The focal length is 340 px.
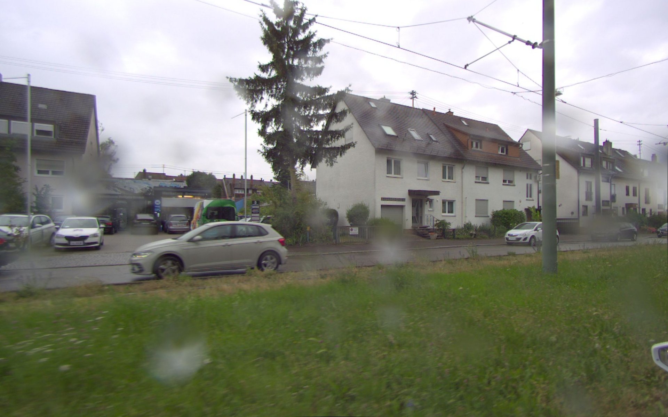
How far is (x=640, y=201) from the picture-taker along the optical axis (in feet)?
156

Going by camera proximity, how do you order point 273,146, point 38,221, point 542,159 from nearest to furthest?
point 542,159, point 38,221, point 273,146

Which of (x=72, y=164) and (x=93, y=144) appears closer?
(x=72, y=164)

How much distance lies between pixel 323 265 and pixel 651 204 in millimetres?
59642

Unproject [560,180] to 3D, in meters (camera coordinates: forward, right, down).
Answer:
(40.33, 26.36, -3.43)

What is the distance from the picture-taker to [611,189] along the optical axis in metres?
43.5

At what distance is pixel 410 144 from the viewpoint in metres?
26.8

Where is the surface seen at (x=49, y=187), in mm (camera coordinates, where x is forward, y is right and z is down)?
(29335, -24535, -1980)

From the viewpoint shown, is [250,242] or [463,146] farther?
[463,146]

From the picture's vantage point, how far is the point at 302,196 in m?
19.9

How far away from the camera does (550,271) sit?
717cm

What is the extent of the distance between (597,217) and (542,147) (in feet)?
132

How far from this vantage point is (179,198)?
32807 millimetres

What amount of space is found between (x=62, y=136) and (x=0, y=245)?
2635 centimetres

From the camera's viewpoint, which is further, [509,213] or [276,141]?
[509,213]

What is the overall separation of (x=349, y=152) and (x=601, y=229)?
20763 mm

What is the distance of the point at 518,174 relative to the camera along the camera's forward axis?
33664mm

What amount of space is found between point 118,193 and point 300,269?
29018 mm

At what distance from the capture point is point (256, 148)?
20813 mm

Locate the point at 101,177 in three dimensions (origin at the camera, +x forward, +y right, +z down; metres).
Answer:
(37.30, -25.59, -3.57)

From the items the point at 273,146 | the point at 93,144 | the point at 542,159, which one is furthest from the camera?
the point at 93,144

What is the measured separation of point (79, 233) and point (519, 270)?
674 inches

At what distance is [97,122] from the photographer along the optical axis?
44421 mm
